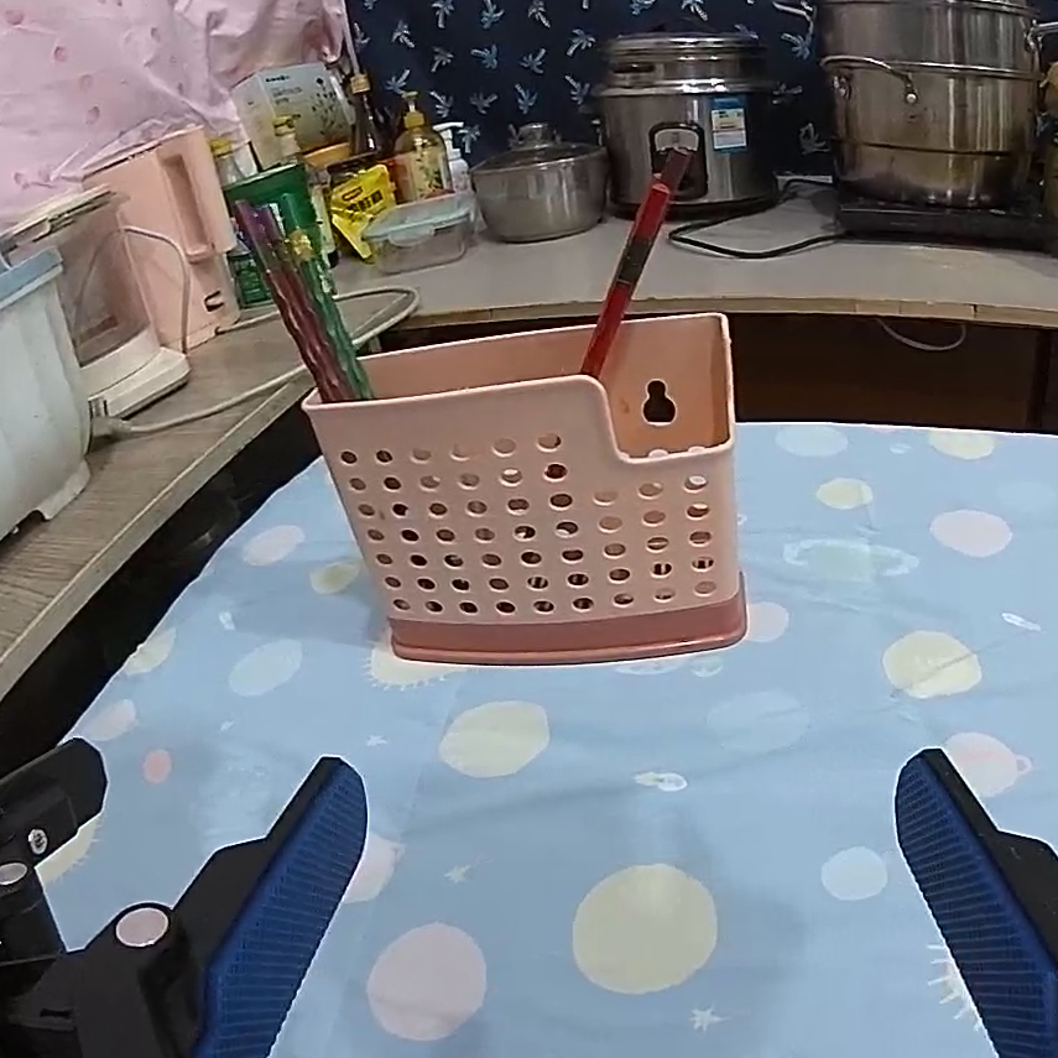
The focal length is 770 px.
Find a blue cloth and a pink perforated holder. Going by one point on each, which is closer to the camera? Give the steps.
Blue cloth: pixel (630, 1049), depth ~ 21.9 cm
Pink perforated holder: pixel (535, 512), depth ~ 32.7 cm
Comparison: 21.9 < 32.7
Closer to the camera: blue cloth
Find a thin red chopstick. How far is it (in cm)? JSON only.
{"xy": [637, 261], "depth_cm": 26.3}
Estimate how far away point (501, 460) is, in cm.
31.2
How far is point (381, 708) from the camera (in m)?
0.361
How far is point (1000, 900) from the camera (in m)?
0.072
